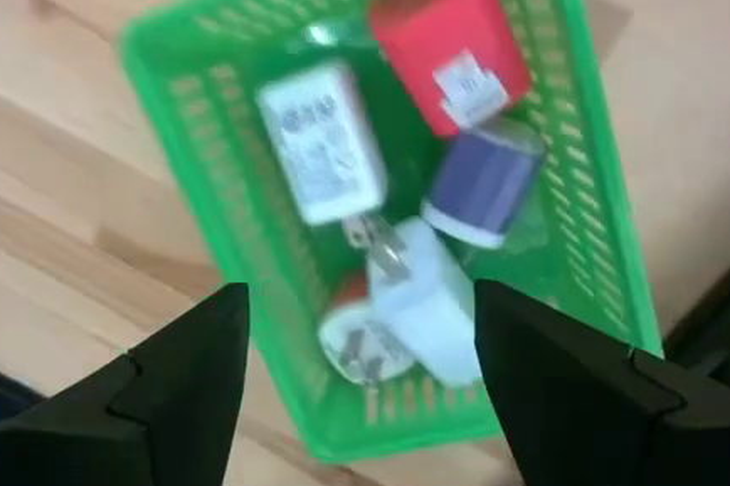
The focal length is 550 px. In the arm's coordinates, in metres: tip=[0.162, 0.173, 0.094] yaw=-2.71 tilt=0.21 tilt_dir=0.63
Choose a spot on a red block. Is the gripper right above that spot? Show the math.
Red block: pixel (454, 31)
Spot straight below the gripper: (406, 163)
Offset right in the image ≈ 0.012 m
Offset up in the image ≈ 0.048 m
Image right, in the arm's axes = (cos(yaw), sin(yaw)) = (cos(-2.71), sin(-2.71)) = (-0.908, -0.418)
Image up, in the arm's axes = (-sin(yaw), cos(yaw)) = (0.418, -0.908)
Move = offset right · image right + offset up · image up = 0.012 · (-0.908, -0.418) + 0.048 · (0.418, -0.908) = (0.009, -0.049) m
Goal = tip + move = (0.162, 0.173) + (0.009, -0.049) = (0.171, 0.124) m
Distance to move = √(0.009² + (-0.049)²) = 0.050 m
Lined up (within 0.02 m)? 0.050 ≥ 0.02, so no
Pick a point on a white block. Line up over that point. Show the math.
White block: pixel (323, 138)
Spot straight below the gripper: (406, 163)
Offset right in the image ≈ -0.023 m
Offset up in the image ≈ 0.017 m
Image right, in the arm's axes = (cos(yaw), sin(yaw)) = (cos(-2.71), sin(-2.71)) = (-0.908, -0.418)
Image up, in the arm's axes = (-sin(yaw), cos(yaw)) = (0.418, -0.908)
Move = offset right · image right + offset up · image up = -0.023 · (-0.908, -0.418) + 0.017 · (0.418, -0.908) = (0.028, -0.006) m
Goal = tip + move = (0.162, 0.173) + (0.028, -0.006) = (0.190, 0.167) m
Distance to move = √(0.028² + (-0.006)²) = 0.029 m
Lined up already (within 0.02 m)? 0.029 ≥ 0.02, so no
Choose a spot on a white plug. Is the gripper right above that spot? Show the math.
White plug: pixel (417, 310)
Spot straight below the gripper: (406, 163)
Offset right in the image ≈ 0.009 m
Offset up in the image ≈ -0.036 m
Image right, in the arm's axes = (cos(yaw), sin(yaw)) = (cos(-2.71), sin(-2.71)) = (-0.908, -0.418)
Image up, in the arm's axes = (-sin(yaw), cos(yaw)) = (0.418, -0.908)
Move = offset right · image right + offset up · image up = 0.009 · (-0.908, -0.418) + (-0.036) · (0.418, -0.908) = (-0.023, 0.029) m
Goal = tip + move = (0.162, 0.173) + (-0.023, 0.029) = (0.139, 0.202) m
Distance to move = √((-0.023)² + 0.029²) = 0.037 m
Lined up (within 0.02 m)? 0.037 ≥ 0.02, so no
